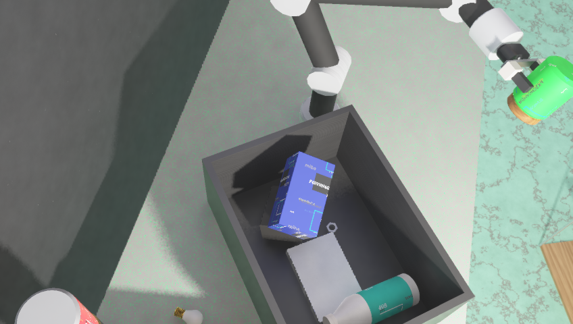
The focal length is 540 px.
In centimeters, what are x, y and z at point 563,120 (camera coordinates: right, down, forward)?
(118.6, -17.8, 229.0)

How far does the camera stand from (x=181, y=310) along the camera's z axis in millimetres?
945

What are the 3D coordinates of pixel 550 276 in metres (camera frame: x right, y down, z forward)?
(0.954, 0.414, 1.936)

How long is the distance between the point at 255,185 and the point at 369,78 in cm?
39.5

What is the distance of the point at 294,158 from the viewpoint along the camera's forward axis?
36.99 inches

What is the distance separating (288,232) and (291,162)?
12.4 centimetres

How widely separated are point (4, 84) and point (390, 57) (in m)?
0.864

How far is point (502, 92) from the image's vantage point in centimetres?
234.3

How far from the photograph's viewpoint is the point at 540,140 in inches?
87.83

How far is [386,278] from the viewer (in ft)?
3.337

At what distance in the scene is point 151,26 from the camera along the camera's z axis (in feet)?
3.971

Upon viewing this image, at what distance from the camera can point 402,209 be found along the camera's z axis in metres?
0.940

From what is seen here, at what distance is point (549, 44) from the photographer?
8.220ft

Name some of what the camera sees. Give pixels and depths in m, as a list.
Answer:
- box [323, 274]: 0.990 m
- jar [544, 90]: 0.853 m
- bulb [189, 316]: 0.932 m

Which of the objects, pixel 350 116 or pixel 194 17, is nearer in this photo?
pixel 350 116

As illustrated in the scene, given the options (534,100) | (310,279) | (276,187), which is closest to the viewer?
(534,100)

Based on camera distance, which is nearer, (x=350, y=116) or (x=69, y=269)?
(x=350, y=116)

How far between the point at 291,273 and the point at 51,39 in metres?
0.575
